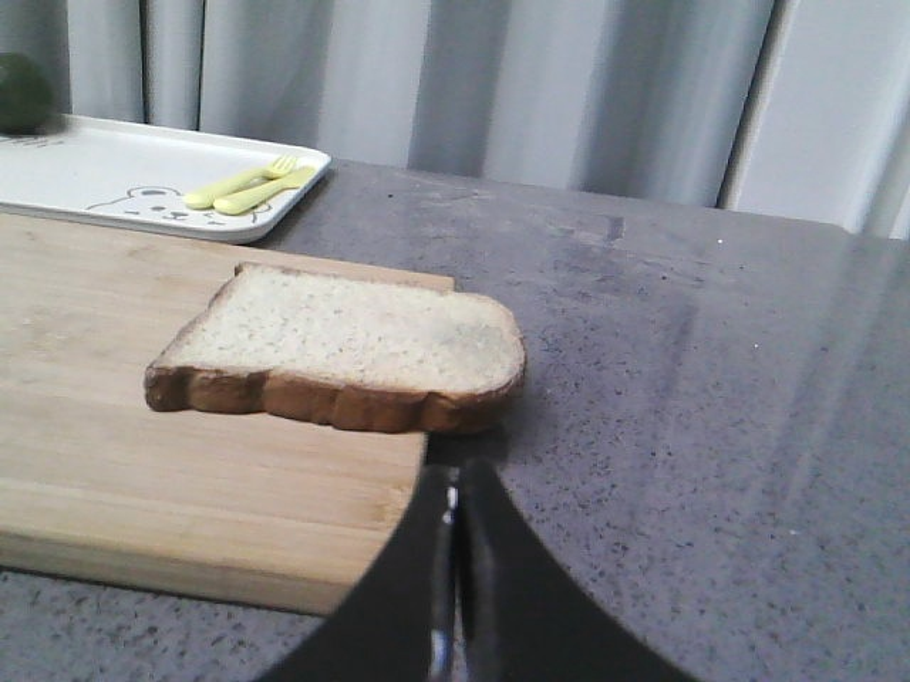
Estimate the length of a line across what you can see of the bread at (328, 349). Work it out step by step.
True size ≈ 13.6 cm
Edge pixels: (178, 334), (523, 369)
Size in the image = √((523 - 178)² + (369 - 334)²) = 347 px
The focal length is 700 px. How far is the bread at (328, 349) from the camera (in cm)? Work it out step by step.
Distance from the camera = focal length · true size / size in the image = 700 · 13.6 / 347 = 27.4 cm
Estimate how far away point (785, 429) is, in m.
0.33
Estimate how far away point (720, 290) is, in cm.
49.5
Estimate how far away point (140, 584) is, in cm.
20.0
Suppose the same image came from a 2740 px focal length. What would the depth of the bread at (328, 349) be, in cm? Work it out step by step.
Distance from the camera = focal length · true size / size in the image = 2740 · 13.6 / 347 = 107.4 cm
